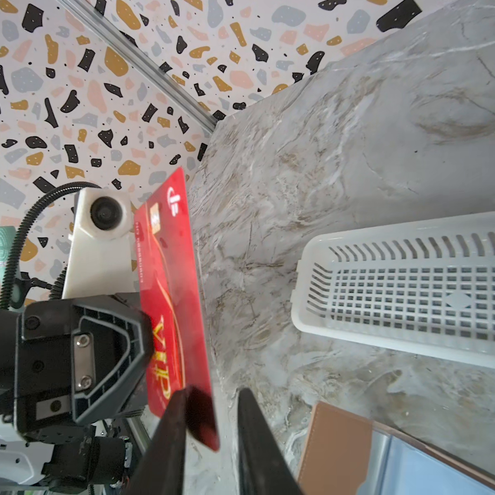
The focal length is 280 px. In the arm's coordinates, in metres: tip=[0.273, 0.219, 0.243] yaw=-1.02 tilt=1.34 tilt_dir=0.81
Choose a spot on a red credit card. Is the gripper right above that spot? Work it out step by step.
Red credit card: at (178, 368)
Spot straight below the gripper: (433, 472)
Gap right in the picture ≈ -0.008 m
Gap up in the picture ≈ 0.011 m
Picture right, in the arm's axes = (cos(yaw), sin(yaw)) = (cos(-1.02), sin(-1.02)) = (0.523, -0.852)
Picture up, in the arm's axes = (-sin(yaw), cos(yaw)) = (0.852, 0.523)
Move = gap right × picture right + gap up × picture up = -0.008 × (0.523, -0.852) + 0.011 × (0.852, 0.523) = (0.005, 0.013) m
Target = tip + move = (0.273, 0.219) + (0.005, 0.013) = (0.278, 0.232) m
Distance to move = √(0.005² + 0.013²) = 0.014 m
Lined up (within 0.02 m)? 0.014 < 0.02, so yes
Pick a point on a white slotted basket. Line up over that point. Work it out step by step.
White slotted basket: at (470, 289)
Spot straight below the gripper: (433, 472)
Gap right in the picture ≈ 0.080 m
Gap up in the picture ≈ 0.107 m
Picture right, in the arm's axes = (cos(yaw), sin(yaw)) = (cos(-1.02), sin(-1.02)) = (0.523, -0.852)
Picture up, in the arm's axes = (-sin(yaw), cos(yaw)) = (0.852, 0.523)
Move = gap right × picture right + gap up × picture up = 0.080 × (0.523, -0.852) + 0.107 × (0.852, 0.523) = (0.133, -0.012) m
Target = tip + move = (0.273, 0.219) + (0.133, -0.012) = (0.406, 0.207) m
Distance to move = √(0.133² + (-0.012)²) = 0.134 m
Lined up before the move (within 0.02 m)? 0.134 ≥ 0.02, so no
